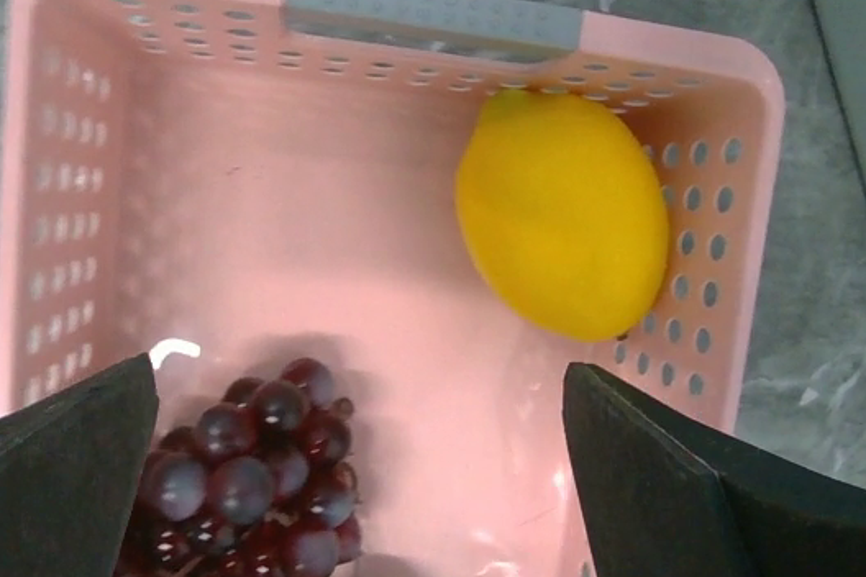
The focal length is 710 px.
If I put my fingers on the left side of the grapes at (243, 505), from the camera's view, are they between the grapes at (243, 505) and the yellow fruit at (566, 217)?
no
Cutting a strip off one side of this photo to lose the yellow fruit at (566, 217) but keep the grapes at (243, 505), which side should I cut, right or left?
right
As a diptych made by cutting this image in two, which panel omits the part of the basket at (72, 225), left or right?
right
